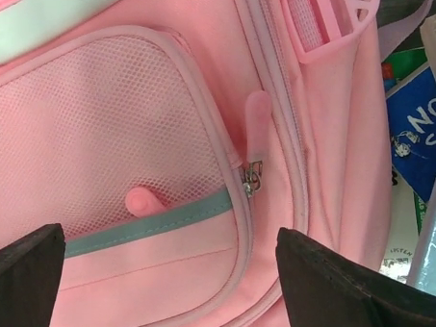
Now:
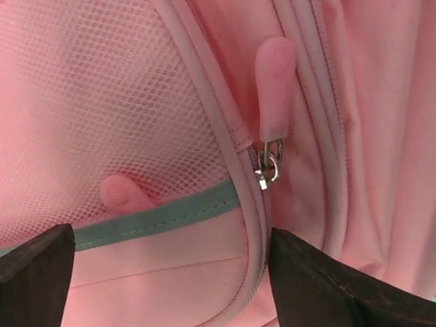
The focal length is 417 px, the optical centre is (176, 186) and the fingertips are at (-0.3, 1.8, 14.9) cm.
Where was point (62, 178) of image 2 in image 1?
[92, 191]
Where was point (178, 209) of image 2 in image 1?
[186, 212]
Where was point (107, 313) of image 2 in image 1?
[122, 302]
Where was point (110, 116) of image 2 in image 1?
[139, 142]
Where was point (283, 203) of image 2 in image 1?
[263, 208]
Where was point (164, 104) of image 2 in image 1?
[179, 134]
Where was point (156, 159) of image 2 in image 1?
[170, 175]
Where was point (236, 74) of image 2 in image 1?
[229, 116]
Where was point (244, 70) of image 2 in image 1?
[235, 113]
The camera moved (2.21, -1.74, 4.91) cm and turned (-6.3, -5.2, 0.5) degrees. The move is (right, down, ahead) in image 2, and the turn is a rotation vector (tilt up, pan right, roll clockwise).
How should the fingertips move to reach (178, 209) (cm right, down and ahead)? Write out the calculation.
In image 1: (186, 212)
Lens distortion: small
With the camera's turn undone = (186, 212) rotated by (6.3, 5.2, -0.5) degrees = (224, 166)
Disparity in x = 224 - 178 = 46 px
Pixels from centre = 224 - 176 = 48 px
Depth = (focal length * move right - pixels from centre * move ahead) / disparity = (417 * 2.21 - 48 * 4.91) / 46 = (921.57 - 235.68) / 46 = 685.89 / 46 = 14.9 cm
Right of the camera = (x - centre x) * depth / focal length = (178 - 176) * 14.9 / 417 = 0.1 cm
Down from the camera = (y - centre y) * depth / focal length = (209 - 186) * 14.9 / 417 = 0.8 cm
Offset = (right, down, depth) - fingertips = (0.1, 0.8, 14.9) - (-0.3, 1.8, 14.9) = (0.4, -1.0, 0.0) cm
Between the fingers? maybe
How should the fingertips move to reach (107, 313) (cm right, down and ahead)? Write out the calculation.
In image 1: (122, 302)
Lens distortion: small
With the camera's turn undone = (122, 302) rotated by (6.3, 5.2, -0.5) degrees = (162, 253)
Disparity in y = 253 - 313 = -60 px
Pixels from centre = 253 - 186 = 67 px
Depth = (focal length * move down - pixels from centre * move ahead) / disparity = (417 * (-1.74) - 67 * 4.91) / (-60) = (-725.58 - 328.97) / (-60) = -1054.55 / (-60) = 17.6 cm
Right of the camera = (x - centre x) * depth / focal length = (107 - 176) * 17.6 / 417 = -2.9 cm
Down from the camera = (y - centre y) * depth / focal length = (313 - 186) * 17.6 / 417 = 5.4 cm
Offset = (right, down, depth) - fingertips = (-2.9, 5.4, 17.6) - (-0.3, 1.8, 14.9) = (-2.6, 3.6, 2.7) cm
Between the fingers? no
